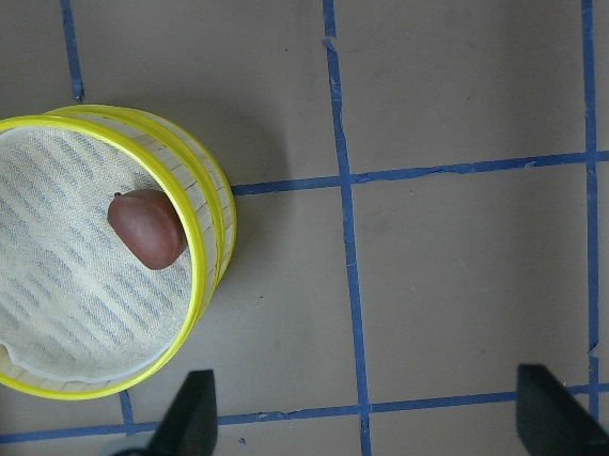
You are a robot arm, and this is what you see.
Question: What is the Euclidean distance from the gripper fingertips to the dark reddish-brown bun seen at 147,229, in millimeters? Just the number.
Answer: 259

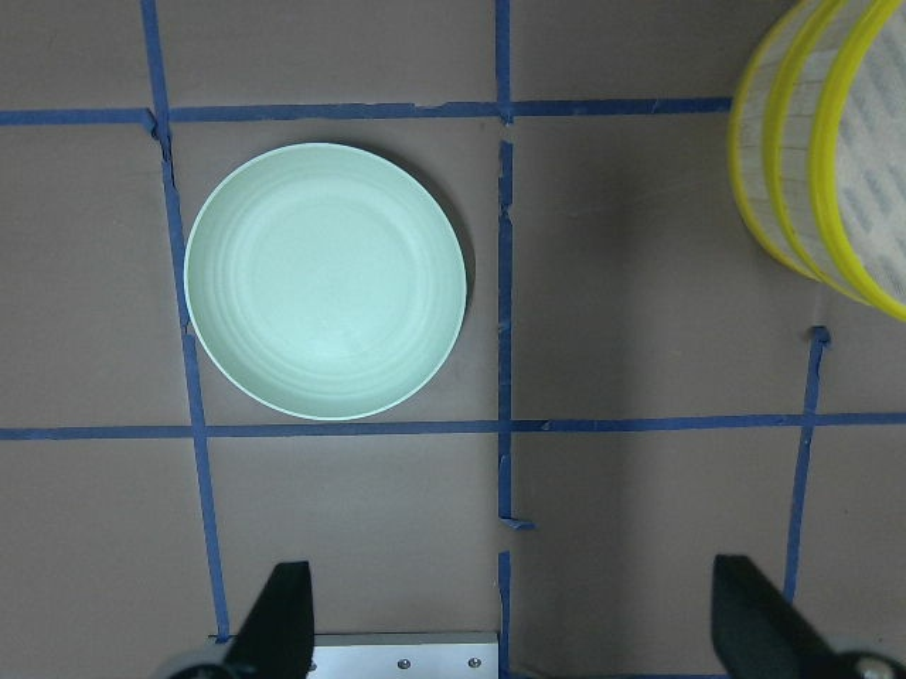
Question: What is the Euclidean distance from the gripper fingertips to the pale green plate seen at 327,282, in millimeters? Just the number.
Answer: 360

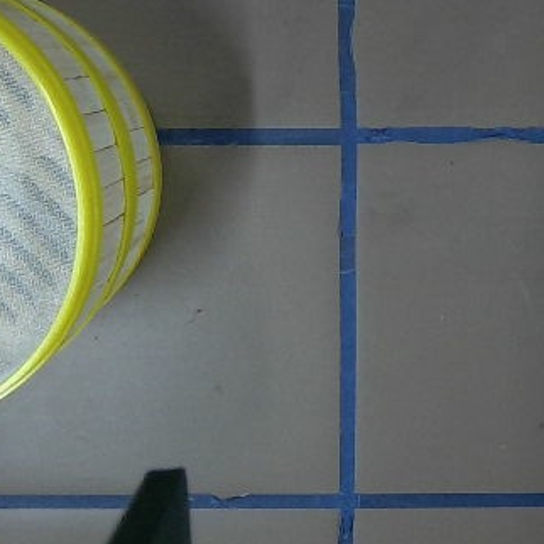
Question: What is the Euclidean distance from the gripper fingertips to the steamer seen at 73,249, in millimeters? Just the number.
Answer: 278

